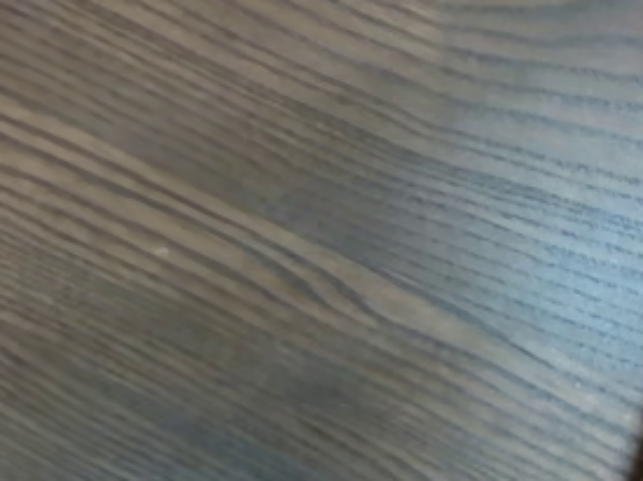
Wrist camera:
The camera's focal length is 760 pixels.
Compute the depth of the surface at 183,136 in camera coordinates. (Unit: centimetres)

26.0

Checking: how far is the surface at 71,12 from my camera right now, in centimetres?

26.6

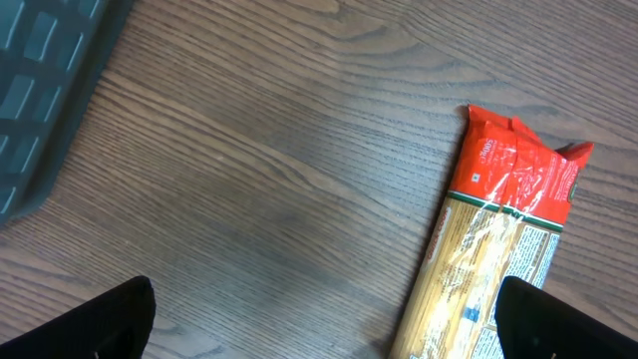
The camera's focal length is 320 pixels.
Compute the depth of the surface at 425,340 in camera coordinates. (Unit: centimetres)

23.0

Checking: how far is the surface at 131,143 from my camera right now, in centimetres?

25.5

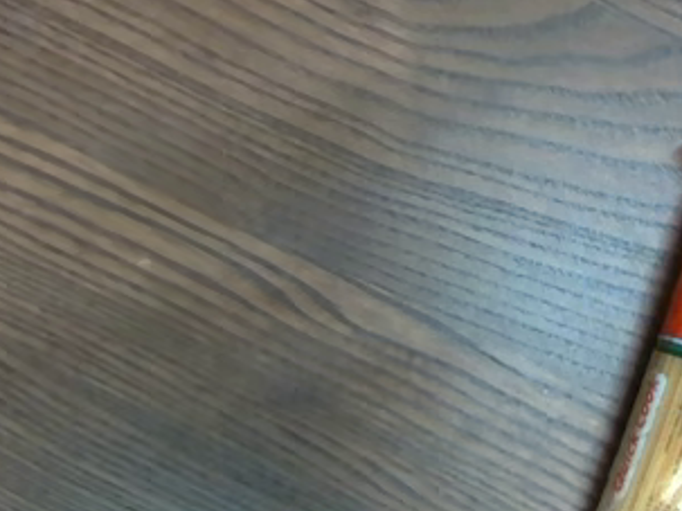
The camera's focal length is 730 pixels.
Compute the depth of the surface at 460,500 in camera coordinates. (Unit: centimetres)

24.7

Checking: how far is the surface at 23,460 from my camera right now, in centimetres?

25.6

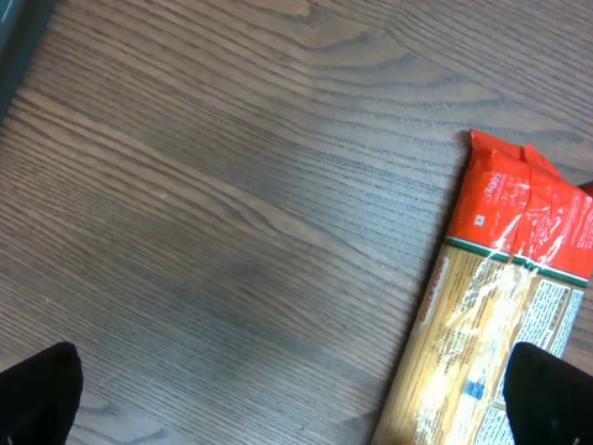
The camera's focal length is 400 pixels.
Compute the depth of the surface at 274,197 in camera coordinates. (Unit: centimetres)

25.4

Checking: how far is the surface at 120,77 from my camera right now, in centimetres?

24.9

